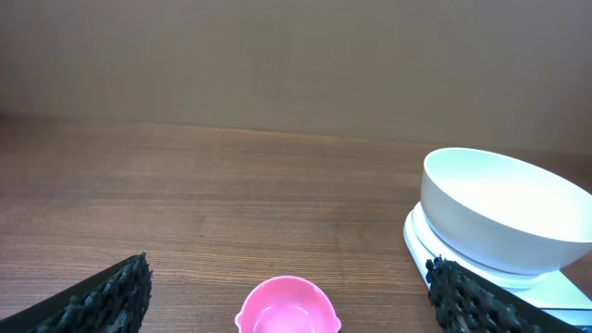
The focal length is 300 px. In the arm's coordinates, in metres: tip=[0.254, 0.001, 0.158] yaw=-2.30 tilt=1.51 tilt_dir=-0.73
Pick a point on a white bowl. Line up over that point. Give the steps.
White bowl: at (509, 213)
Spot straight below the gripper: below the image
Offset right in the image ≈ 0.273 m
Offset up in the image ≈ 0.225 m
Image right, in the arm's axes = (cos(yaw), sin(yaw)) = (cos(-2.30), sin(-2.30)) = (-0.666, -0.746)
Image up, in the arm's axes = (-sin(yaw), cos(yaw)) = (0.746, -0.666)
Move = offset right * image right + offset up * image up = 0.273 * (-0.666, -0.746) + 0.225 * (0.746, -0.666) = (-0.014, -0.354) m
Goal = tip + move = (0.254, 0.001) + (-0.014, -0.354) = (0.240, -0.353) m
Distance to move = sqrt((-0.014)^2 + (-0.354)^2) = 0.354 m
Lined up before moving (within 0.02 m)? 0.354 >= 0.02, so no
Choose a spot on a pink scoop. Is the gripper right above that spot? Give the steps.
Pink scoop: at (287, 306)
Spot straight below the gripper: below the image
Offset right in the image ≈ 0.006 m
Offset up in the image ≈ 0.098 m
Image right, in the arm's axes = (cos(yaw), sin(yaw)) = (cos(-2.30), sin(-2.30)) = (-0.666, -0.746)
Image up, in the arm's axes = (-sin(yaw), cos(yaw)) = (0.746, -0.666)
Move = offset right * image right + offset up * image up = 0.006 * (-0.666, -0.746) + 0.098 * (0.746, -0.666) = (0.069, -0.070) m
Goal = tip + move = (0.254, 0.001) + (0.069, -0.070) = (0.323, -0.069) m
Distance to move = sqrt(0.069^2 + (-0.070)^2) = 0.098 m
Lined up (within 0.02 m)? 0.098 >= 0.02, so no
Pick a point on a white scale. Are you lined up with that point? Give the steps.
White scale: at (548, 289)
Spot straight below the gripper: below the image
Offset right in the image ≈ 0.264 m
Offset up in the image ≈ 0.132 m
Image right, in the arm's axes = (cos(yaw), sin(yaw)) = (cos(-2.30), sin(-2.30)) = (-0.666, -0.746)
Image up, in the arm's axes = (-sin(yaw), cos(yaw)) = (0.746, -0.666)
Move = offset right * image right + offset up * image up = 0.264 * (-0.666, -0.746) + 0.132 * (0.746, -0.666) = (-0.077, -0.285) m
Goal = tip + move = (0.254, 0.001) + (-0.077, -0.285) = (0.177, -0.284) m
Distance to move = sqrt((-0.077)^2 + (-0.285)^2) = 0.295 m
Lined up (within 0.02 m)? 0.295 >= 0.02, so no
